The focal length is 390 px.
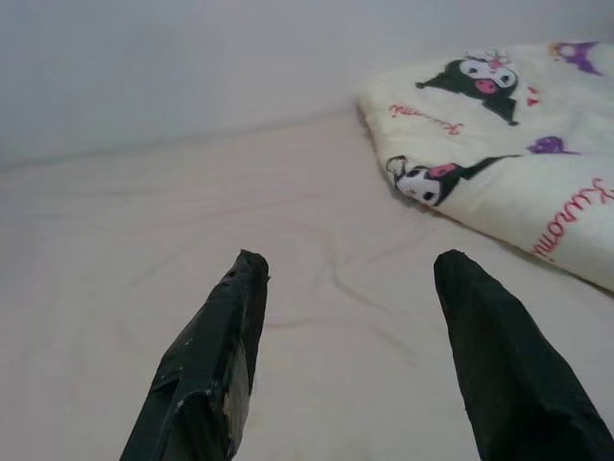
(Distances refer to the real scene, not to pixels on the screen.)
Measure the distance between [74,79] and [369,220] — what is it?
74.1 cm

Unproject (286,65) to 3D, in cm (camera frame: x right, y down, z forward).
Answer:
(-5.4, -38.3, 91.4)

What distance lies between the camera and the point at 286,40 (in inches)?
34.76

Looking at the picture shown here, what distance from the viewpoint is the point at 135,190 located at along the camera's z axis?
86.0cm

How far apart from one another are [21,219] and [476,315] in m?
1.005

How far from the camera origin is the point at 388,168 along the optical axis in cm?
72.0

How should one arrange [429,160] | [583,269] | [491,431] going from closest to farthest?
[491,431] < [583,269] < [429,160]

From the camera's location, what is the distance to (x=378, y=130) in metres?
0.804

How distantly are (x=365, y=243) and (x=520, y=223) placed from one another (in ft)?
0.744

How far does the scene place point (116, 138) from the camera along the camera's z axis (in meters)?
0.974

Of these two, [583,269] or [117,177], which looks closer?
[583,269]

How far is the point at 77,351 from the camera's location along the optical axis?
1.816ft

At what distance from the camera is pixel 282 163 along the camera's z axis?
85.4cm

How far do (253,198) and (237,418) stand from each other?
0.730 m

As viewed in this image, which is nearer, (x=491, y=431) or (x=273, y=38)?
(x=491, y=431)

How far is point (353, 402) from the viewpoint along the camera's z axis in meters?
0.449

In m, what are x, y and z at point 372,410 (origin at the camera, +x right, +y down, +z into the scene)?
(0.071, 0.203, 0.439)

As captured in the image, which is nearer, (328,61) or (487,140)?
(487,140)

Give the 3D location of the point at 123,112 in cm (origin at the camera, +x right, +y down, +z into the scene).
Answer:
(-44.6, -28.0, 93.5)

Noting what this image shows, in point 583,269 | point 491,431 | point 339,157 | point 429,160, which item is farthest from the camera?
point 339,157

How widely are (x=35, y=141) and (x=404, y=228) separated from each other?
2.986ft

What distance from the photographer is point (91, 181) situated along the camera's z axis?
90.3cm

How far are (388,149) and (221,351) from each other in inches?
28.31
